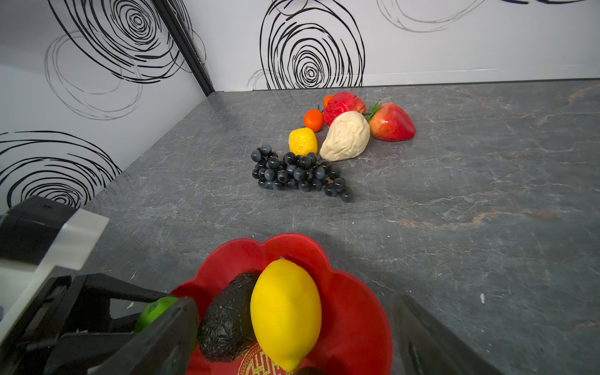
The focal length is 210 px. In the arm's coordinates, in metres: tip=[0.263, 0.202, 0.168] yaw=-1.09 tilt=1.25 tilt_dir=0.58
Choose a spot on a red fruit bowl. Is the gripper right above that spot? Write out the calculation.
Red fruit bowl: at (353, 348)
Where the gripper would land: (338, 359)
Offset right in the picture ≈ 0.015 m
Offset up in the picture ≈ 0.006 m
Picture right, in the arm's axes = (cos(yaw), sin(yaw)) = (cos(-1.09), sin(-1.09)) = (0.462, -0.887)
Picture up, in the arm's axes = (-sin(yaw), cos(yaw)) = (0.887, 0.462)
Move = offset right × picture right + offset up × picture up = 0.015 × (0.462, -0.887) + 0.006 × (0.887, 0.462) = (0.012, -0.011) m
Target = tip + move = (0.263, 0.202) + (0.012, -0.011) = (0.275, 0.191) m
Length of the move = √(0.012² + (-0.011)²) = 0.016 m
Lined up (within 0.02 m)? 0.016 < 0.02, so yes
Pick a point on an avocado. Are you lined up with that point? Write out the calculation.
Avocado: at (226, 332)
Where the gripper would land: (338, 359)
Offset right in the picture ≈ -0.096 m
Offset up in the picture ≈ 0.015 m
Picture right, in the arm's axes = (cos(yaw), sin(yaw)) = (cos(-1.09), sin(-1.09)) = (0.462, -0.887)
Picture up, in the arm's axes = (-sin(yaw), cos(yaw)) = (0.887, 0.462)
Move = offset right × picture right + offset up × picture up = -0.096 × (0.462, -0.887) + 0.015 × (0.887, 0.462) = (-0.031, 0.092) m
Target = tip + move = (0.263, 0.202) + (-0.031, 0.092) = (0.232, 0.294) m
Length of the move = √((-0.031)² + 0.092²) = 0.097 m
Lined up (within 0.02 m)? 0.097 ≥ 0.02, so no
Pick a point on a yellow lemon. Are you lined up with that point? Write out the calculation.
Yellow lemon: at (284, 301)
Where the gripper would land: (338, 359)
Offset right in the picture ≈ -0.037 m
Offset up in the picture ≈ 0.033 m
Picture right, in the arm's axes = (cos(yaw), sin(yaw)) = (cos(-1.09), sin(-1.09)) = (0.462, -0.887)
Picture up, in the arm's axes = (-sin(yaw), cos(yaw)) = (0.887, 0.462)
Move = offset right × picture right + offset up × picture up = -0.037 × (0.462, -0.887) + 0.033 × (0.887, 0.462) = (0.012, 0.048) m
Target = tip + move = (0.263, 0.202) + (0.012, 0.048) = (0.275, 0.250) m
Length of the move = √(0.012² + 0.048²) = 0.049 m
Lined up (within 0.02 m)? 0.049 ≥ 0.02, so no
